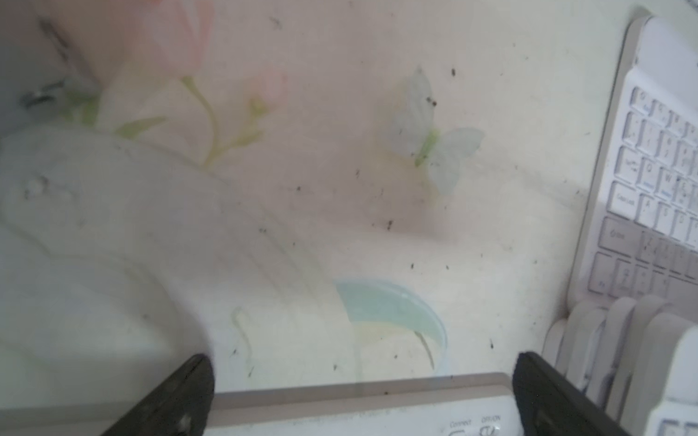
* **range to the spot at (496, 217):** 13.1 centimetres
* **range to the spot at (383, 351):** 12.1 centimetres
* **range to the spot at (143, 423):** 7.4 centimetres
